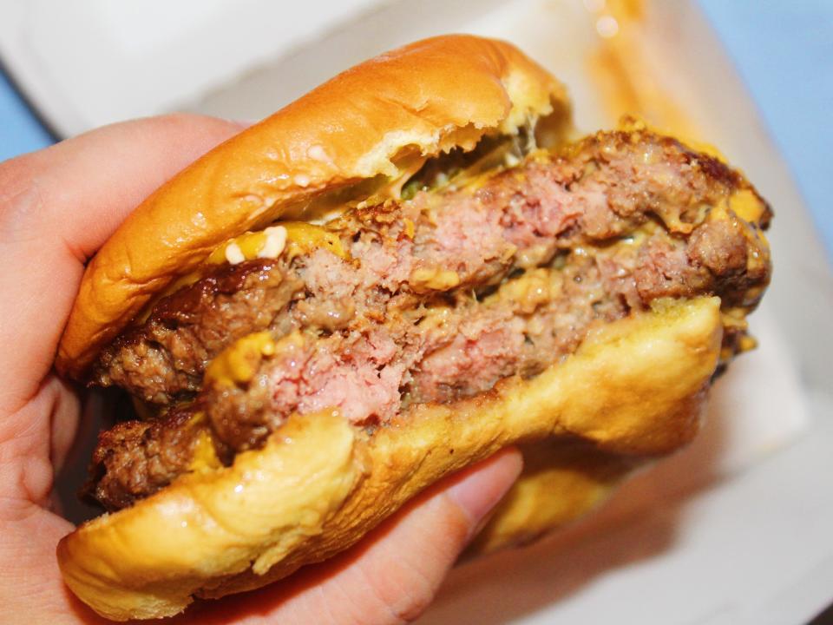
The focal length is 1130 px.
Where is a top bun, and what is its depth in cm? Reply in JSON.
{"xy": [309, 167], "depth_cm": 16.7}
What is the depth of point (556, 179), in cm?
18.7
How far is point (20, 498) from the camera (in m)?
0.193
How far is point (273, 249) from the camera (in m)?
0.169
